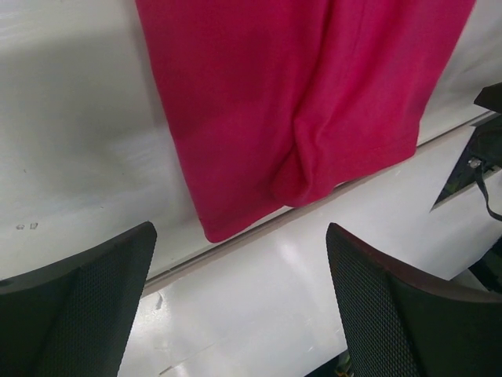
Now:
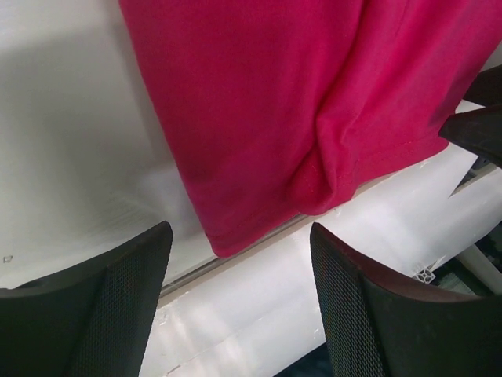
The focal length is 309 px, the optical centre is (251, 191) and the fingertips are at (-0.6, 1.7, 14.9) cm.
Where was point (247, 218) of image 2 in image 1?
[237, 206]
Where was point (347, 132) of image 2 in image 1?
[321, 135]
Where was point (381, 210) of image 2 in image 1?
[362, 214]
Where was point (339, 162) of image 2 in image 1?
[315, 161]
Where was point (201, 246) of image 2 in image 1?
[195, 234]
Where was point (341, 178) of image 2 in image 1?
[317, 174]
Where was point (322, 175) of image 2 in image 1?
[301, 170]
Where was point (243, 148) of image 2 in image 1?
[232, 143]
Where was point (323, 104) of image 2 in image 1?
[299, 108]
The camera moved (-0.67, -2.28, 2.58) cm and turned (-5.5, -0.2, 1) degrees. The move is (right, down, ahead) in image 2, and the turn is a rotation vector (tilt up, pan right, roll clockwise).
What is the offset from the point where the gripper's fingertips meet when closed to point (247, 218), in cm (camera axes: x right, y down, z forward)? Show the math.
Match in image 1: (237, 206)
Lens distortion: small
Without the rotation = (237, 206) rotated by (5.5, 0.2, -1) degrees = (238, 177)
Shift in y = 177 - 218 = -41 px
Pixels from centre = 177 - 191 = -14 px
Depth = (focal length * move down - pixels from centre * move ahead) / shift = (309 * (-2.28) - (-14) * 2.58) / (-41) = (-704.52 - (-36.12)) / (-41) = -668.4 / (-41) = 16.3 cm
Right of the camera = (x - centre x) * depth / focal length = (247 - 251) * 16.3 / 309 = -0.2 cm
Down from the camera = (y - centre y) * depth / focal length = (218 - 191) * 16.3 / 309 = 1.4 cm
Offset = (right, down, depth) - fingertips = (-0.2, 1.4, 16.3) - (-0.6, 1.7, 14.9) = (0.4, -0.3, 1.4) cm
Between the fingers? maybe
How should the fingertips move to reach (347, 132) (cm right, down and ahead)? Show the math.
Match in image 1: (321, 135)
Lens distortion: small
Without the rotation = (321, 135) rotated by (5.5, 0.2, -1) degrees = (322, 102)
Shift in y = 102 - 132 = -30 px
Pixels from centre = 102 - 191 = -89 px
Depth = (focal length * move down - pixels from centre * move ahead) / shift = (309 * (-2.28) - (-89) * 2.58) / (-30) = (-704.52 - (-229.62)) / (-30) = -474.9 / (-30) = 15.8 cm
Right of the camera = (x - centre x) * depth / focal length = (347 - 251) * 15.8 / 309 = 4.9 cm
Down from the camera = (y - centre y) * depth / focal length = (132 - 191) * 15.8 / 309 = -3.0 cm
Offset = (right, down, depth) - fingertips = (4.9, -3.0, 15.8) - (-0.6, 1.7, 14.9) = (5.5, -4.7, 0.9) cm
Between the fingers? no
